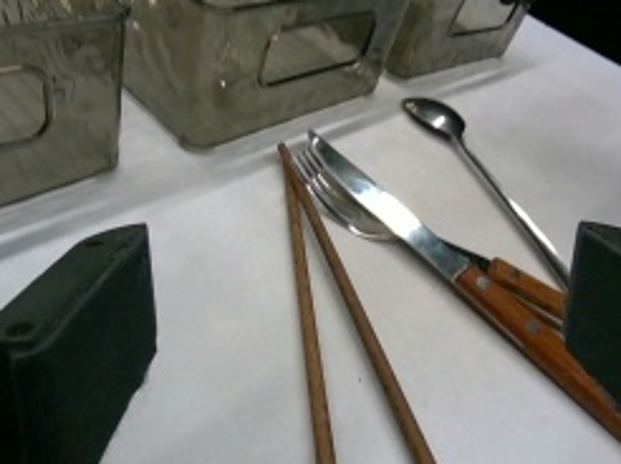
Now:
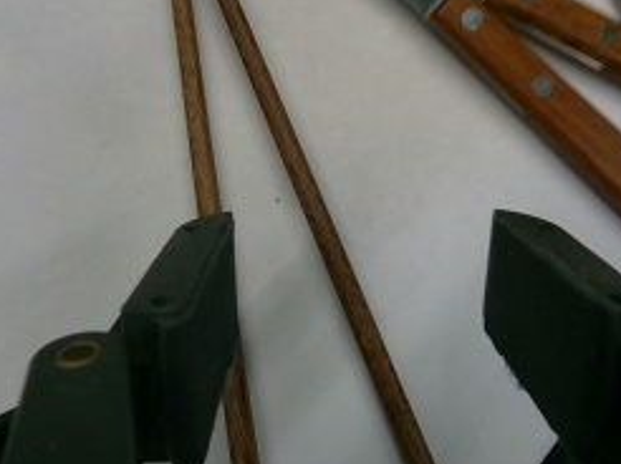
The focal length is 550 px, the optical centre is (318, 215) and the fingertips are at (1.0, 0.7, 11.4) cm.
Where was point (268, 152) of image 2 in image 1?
[354, 346]
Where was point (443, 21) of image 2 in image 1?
[464, 282]
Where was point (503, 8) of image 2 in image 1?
[499, 282]
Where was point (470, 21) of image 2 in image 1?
[481, 283]
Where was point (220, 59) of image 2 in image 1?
[323, 286]
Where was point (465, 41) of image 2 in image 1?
[479, 295]
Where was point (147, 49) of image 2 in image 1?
[275, 272]
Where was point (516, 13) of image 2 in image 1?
[507, 286]
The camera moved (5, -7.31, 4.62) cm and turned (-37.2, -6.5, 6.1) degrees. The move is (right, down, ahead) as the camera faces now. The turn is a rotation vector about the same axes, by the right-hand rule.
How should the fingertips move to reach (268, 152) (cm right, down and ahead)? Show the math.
Same point in image 1: (354, 346)
Lens distortion: small
With the camera's turn undone = (354, 346) rotated by (37.2, 6.5, -6.1) degrees = (418, -37)
Shift in y = -37 - 152 = -189 px
Pixels from centre = -37 - 215 = -252 px
Depth = (focal length * move down - pixels from centre * move ahead) / shift = (550 * (-7.31) - (-252) * 4.62) / (-189) = (-4020.5 - (-1164.24)) / (-189) = -2856.26 / (-189) = 15.1 cm
Right of the camera = (x - centre x) * depth / focal length = (268 - 318) * 15.1 / 550 = -1.4 cm
Down from the camera = (y - centre y) * depth / focal length = (152 - 215) * 15.1 / 550 = -1.7 cm
From the fingertips = (right, down, depth) - fingertips = (-1.4, -1.7, 15.1) - (1.0, 0.7, 11.4) = (-2.4, -2.4, 3.7) cm
Between the fingers? no
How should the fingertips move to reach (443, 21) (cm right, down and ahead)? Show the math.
Same point in image 1: (464, 282)
Lens distortion: small
With the camera's turn undone = (464, 282) rotated by (37.2, 6.5, -6.1) degrees = (551, -137)
Shift in y = -137 - 21 = -158 px
Pixels from centre = -137 - 215 = -352 px
Depth = (focal length * move down - pixels from centre * move ahead) / shift = (550 * (-7.31) - (-352) * 4.62) / (-158) = (-4020.5 - (-1626.24)) / (-158) = -2394.26 / (-158) = 15.2 cm
Right of the camera = (x - centre x) * depth / focal length = (443 - 318) * 15.2 / 550 = 3.5 cm
Down from the camera = (y - centre y) * depth / focal length = (21 - 215) * 15.2 / 550 = -5.4 cm
From the fingertips = (right, down, depth) - fingertips = (3.5, -5.4, 15.2) - (1.0, 0.7, 11.4) = (2.5, -6.1, 3.8) cm
Between the fingers? no
